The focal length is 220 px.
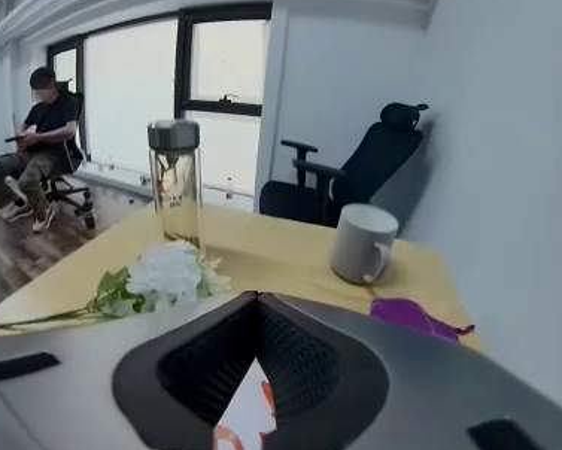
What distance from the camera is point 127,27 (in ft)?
4.918

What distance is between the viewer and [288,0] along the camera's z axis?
1.070 meters

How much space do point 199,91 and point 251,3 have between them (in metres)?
0.920

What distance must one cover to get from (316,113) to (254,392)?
62.20 inches

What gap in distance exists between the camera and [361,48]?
1.171m

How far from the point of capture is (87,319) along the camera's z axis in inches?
7.77

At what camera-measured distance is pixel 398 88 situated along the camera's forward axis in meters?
1.248

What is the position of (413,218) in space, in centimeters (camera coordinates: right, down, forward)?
(76.0, -2.0, 121.4)

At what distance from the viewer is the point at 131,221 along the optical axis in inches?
15.66

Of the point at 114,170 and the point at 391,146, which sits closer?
the point at 391,146

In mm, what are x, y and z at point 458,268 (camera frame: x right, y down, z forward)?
(666, 185, 751)

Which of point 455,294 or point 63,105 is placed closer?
point 455,294

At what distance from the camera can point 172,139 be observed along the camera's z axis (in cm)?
22.3

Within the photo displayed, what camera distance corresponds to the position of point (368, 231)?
0.925 feet

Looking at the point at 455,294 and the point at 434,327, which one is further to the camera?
the point at 455,294

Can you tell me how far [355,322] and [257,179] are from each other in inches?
67.35

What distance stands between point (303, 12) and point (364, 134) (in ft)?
3.126

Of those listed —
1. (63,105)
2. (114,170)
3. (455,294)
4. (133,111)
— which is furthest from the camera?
(114,170)

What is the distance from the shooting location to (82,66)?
1784 millimetres

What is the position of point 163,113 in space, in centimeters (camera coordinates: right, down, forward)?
(-120.3, -111.2, 193.2)

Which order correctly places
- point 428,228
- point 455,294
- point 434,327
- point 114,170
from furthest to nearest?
point 114,170 > point 428,228 > point 455,294 > point 434,327

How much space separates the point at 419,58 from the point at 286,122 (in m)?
1.024

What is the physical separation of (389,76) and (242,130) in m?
1.267
